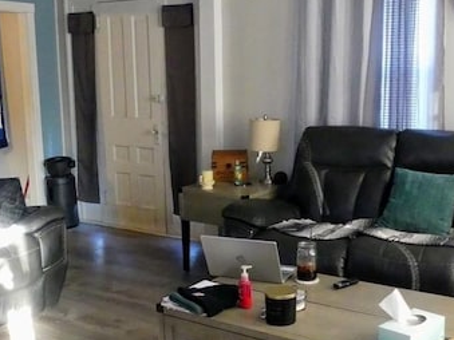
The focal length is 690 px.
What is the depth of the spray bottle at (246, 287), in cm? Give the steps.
Edges: (245, 265), (246, 310)
Physical span: about 17.5 cm
Span in the image = sqrt((246 - 245)^2 + (310 - 265)^2) = 45 px
Depth = focal length * physical span / span in the image = 690 * 17.5 / 45 = 268.3 cm
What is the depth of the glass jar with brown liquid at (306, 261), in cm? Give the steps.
Edges: (306, 240), (306, 282)
Physical span: about 18.2 cm
Span in the image = 282 - 240 = 42 px
Depth = focal length * physical span / span in the image = 690 * 18.2 / 42 = 299.0 cm
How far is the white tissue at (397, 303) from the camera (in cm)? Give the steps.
Edges: (387, 294), (412, 321)
Physical span: about 11.9 cm
Span in the image = sqrt((412 - 387)^2 + (321 - 294)^2) = 37 px
Depth = focal length * physical span / span in the image = 690 * 11.9 / 37 = 221.9 cm
